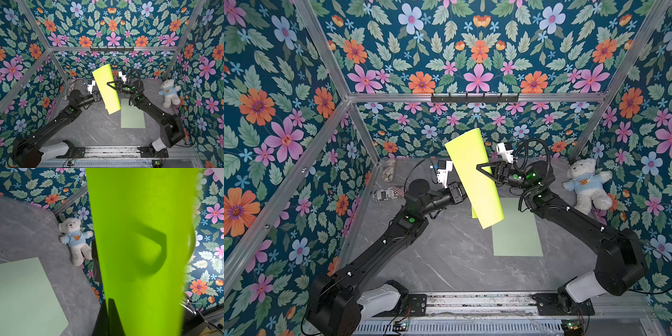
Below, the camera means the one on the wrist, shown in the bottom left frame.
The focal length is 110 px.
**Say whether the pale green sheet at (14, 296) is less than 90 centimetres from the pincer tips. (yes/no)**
Yes.

